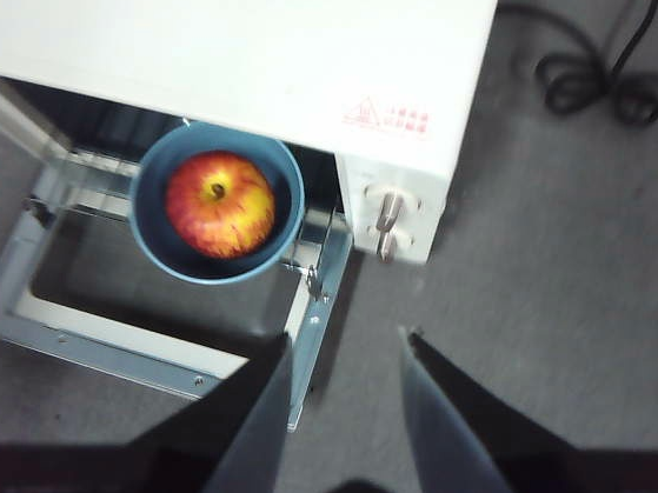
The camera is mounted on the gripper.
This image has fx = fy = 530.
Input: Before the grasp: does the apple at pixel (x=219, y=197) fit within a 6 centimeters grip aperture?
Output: no
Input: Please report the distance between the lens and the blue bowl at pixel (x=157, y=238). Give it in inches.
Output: around 14.4 inches
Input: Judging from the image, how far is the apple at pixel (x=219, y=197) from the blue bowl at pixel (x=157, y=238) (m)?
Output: around 0.054 meters
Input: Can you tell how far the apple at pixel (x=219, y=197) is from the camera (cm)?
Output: around 35.5 centimeters
